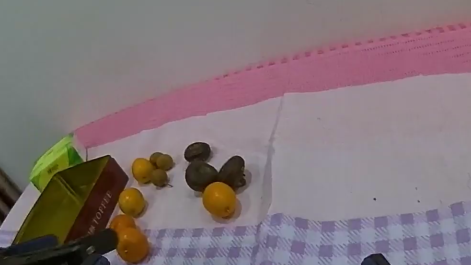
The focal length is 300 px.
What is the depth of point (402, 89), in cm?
36.3
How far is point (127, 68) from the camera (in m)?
0.65
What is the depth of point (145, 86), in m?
0.68
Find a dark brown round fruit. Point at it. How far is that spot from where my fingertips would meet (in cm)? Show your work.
Where the fingertips would meet: pixel (238, 252), depth ≈ 12.9 cm
Dark brown round fruit: pixel (198, 175), depth ≈ 35.6 cm
Forward = object depth - fingertip depth = 35.6 - 12.9 = 22.7 cm
Right of the fingertips ≈ -4.6 cm
Down from the fingertips ≈ -3.2 cm
Total distance = sqrt(forward^2 + right^2 + down^2) = sqrt(22.7^2 + (-4.6)^2 + (-3.2)^2) = 23.4 cm
